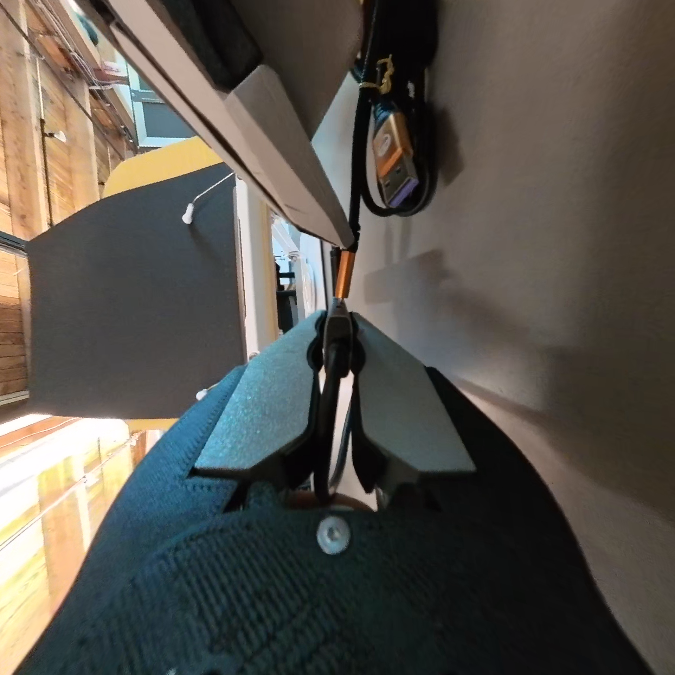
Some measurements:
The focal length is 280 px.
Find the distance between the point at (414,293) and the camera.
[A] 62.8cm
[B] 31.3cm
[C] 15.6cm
[C] 15.6cm
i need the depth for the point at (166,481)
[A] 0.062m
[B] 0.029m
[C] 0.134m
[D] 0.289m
[A] 0.062m
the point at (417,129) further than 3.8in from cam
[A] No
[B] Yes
[B] Yes
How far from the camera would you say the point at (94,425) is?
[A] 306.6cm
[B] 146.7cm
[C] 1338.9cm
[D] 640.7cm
[A] 306.6cm
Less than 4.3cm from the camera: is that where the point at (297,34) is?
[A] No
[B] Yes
[A] No
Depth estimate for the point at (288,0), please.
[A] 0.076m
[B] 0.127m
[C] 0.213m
[A] 0.076m
